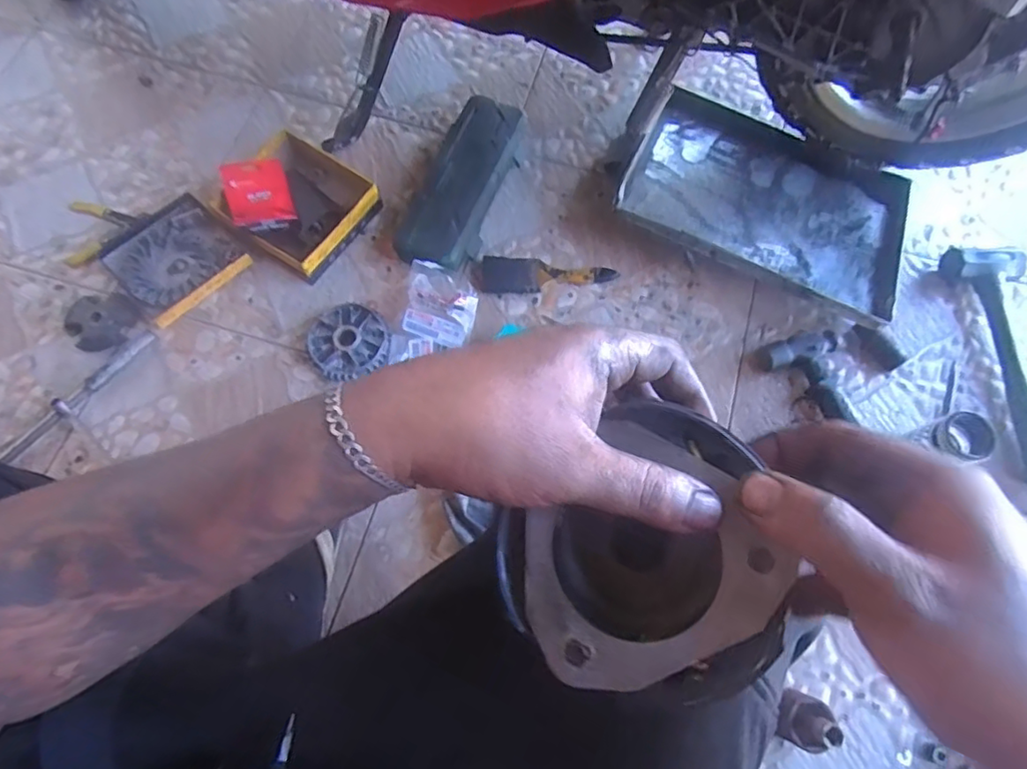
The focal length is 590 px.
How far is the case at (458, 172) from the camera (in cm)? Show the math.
Opposite edges: (492, 99), (410, 263)
True span across the view ≈ 26.4 cm
Span in the image = √((492 − 410)² + (263 − 99)²) = 183 px
Distance = focal length × true span / span in the image = 590 × 26.4 / 183 = 85.1 cm
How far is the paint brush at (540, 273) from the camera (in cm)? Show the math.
Opposite edges: (472, 269), (616, 278)
True span across the view ≈ 20.2 cm
Span in the image = √((616 − 472)² + (278 − 269)²) = 144 px
Distance = focal length × true span / span in the image = 590 × 20.2 / 144 = 82.8 cm
